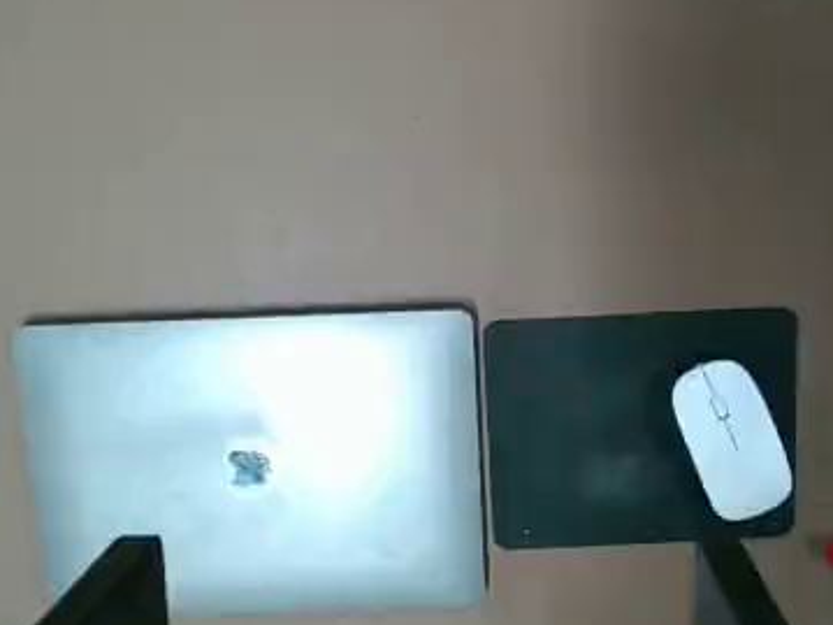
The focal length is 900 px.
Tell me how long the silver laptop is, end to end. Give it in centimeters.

30.4

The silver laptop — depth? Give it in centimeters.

60.4

